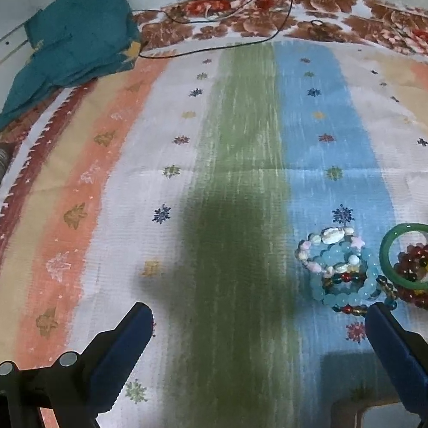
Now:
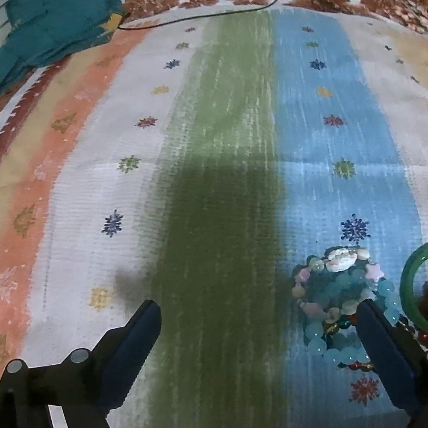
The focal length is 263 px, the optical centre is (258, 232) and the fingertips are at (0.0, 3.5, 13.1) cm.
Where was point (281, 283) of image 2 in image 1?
[290, 251]
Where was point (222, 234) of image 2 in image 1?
[246, 220]
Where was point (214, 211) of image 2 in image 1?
[239, 204]
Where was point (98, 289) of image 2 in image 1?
[150, 261]
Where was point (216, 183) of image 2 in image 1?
[240, 185]
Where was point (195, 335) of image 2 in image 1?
[230, 287]
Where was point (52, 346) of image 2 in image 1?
[105, 311]
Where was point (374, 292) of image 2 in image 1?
[358, 256]
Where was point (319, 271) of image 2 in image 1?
[317, 243]
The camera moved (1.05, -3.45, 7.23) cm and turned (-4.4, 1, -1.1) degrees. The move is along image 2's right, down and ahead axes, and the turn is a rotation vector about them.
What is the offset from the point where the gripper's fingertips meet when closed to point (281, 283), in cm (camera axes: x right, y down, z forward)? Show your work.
Match in image 1: (290, 251)
Lens distortion: small
With the camera's turn undone = (290, 251) rotated by (4.4, -1, 1.1) degrees = (285, 231)
Shift in y = 231 - 283 = -52 px
Pixels from centre = 231 - 232 = -1 px
Depth = (focal length × move down - pixels from centre × move ahead) / shift = (263 × (-3.45) - (-1) × 7.23) / (-52) = (-907.35 - (-7.23)) / (-52) = -900.12 / (-52) = 17.3 cm
Right of the camera = (x - centre x) × depth / focal length = (281 - 258) × 17.3 / 263 = 1.5 cm
Down from the camera = (y - centre y) × depth / focal length = (283 - 232) × 17.3 / 263 = 3.4 cm
Offset = (right, down, depth) - fingertips = (1.5, 3.4, 17.3) - (0.0, 3.5, 13.1) = (1.5, -0.1, 4.2) cm
Between the fingers? no
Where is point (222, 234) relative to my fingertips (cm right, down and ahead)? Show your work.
Match in image 1: (246, 220)
Lens distortion: small
With the camera's turn undone = (246, 220) rotated by (4.4, -1, 1.1) degrees = (242, 199)
Shift in y = 199 - 234 = -35 px
Pixels from centre = 199 - 232 = -33 px
Depth = (focal length × move down - pixels from centre × move ahead) / shift = (263 × (-3.45) - (-33) × 7.23) / (-35) = (-907.35 - (-238.59)) / (-35) = -668.76 / (-35) = 19.1 cm
Right of the camera = (x - centre x) × depth / focal length = (222 - 258) × 19.1 / 263 = -2.6 cm
Down from the camera = (y - centre y) × depth / focal length = (234 - 232) × 19.1 / 263 = 0.1 cm
Offset = (right, down, depth) - fingertips = (-2.6, 0.1, 19.1) - (0.0, 3.5, 13.1) = (-2.6, -3.4, 6.0) cm
Between the fingers? no
